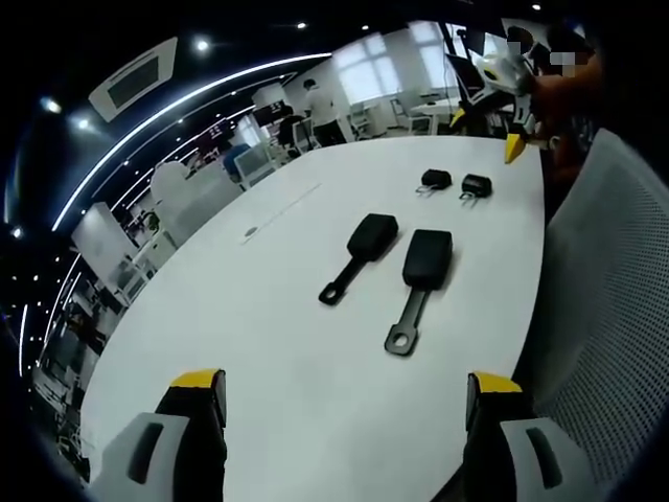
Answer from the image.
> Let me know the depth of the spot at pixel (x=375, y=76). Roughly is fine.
approximately 315 cm
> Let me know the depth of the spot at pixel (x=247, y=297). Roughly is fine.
approximately 34 cm
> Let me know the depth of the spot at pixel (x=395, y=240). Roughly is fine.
approximately 31 cm
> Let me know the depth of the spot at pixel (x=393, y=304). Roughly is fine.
approximately 23 cm
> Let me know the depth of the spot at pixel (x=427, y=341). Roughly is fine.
approximately 19 cm
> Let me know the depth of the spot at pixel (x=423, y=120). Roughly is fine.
approximately 166 cm
